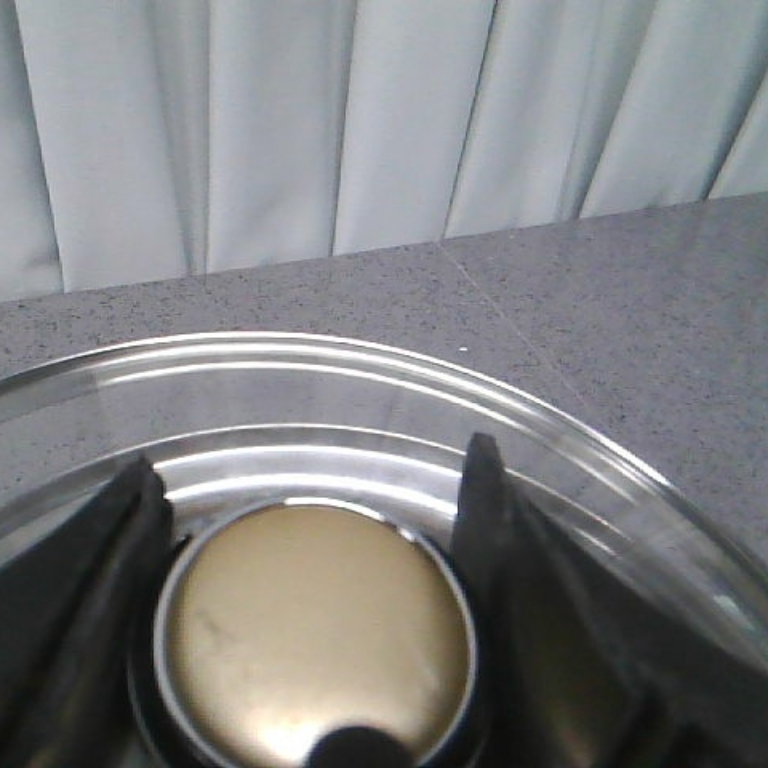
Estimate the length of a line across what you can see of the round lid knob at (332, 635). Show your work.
Actual size: about 3.8 cm
Opposite edges: (157, 635), (472, 635)
Size in the image = 472 - 157 = 315 px
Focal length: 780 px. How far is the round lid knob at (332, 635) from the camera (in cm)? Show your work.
Depth = focal length * actual size / size in the image = 780 * 3.8 / 315 = 9.4 cm
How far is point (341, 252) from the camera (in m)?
0.58
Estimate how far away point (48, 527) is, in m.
0.19
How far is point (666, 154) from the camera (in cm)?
64.4
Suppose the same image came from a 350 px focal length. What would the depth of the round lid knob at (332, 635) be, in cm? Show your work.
Depth = focal length * actual size / size in the image = 350 * 3.8 / 315 = 4.2 cm
